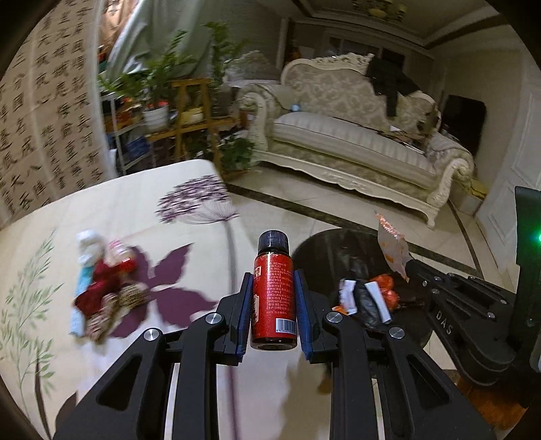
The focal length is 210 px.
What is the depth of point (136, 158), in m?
1.120
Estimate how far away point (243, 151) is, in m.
1.347
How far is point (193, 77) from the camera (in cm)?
118.6
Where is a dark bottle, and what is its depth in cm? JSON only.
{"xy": [273, 316], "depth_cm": 9.1}
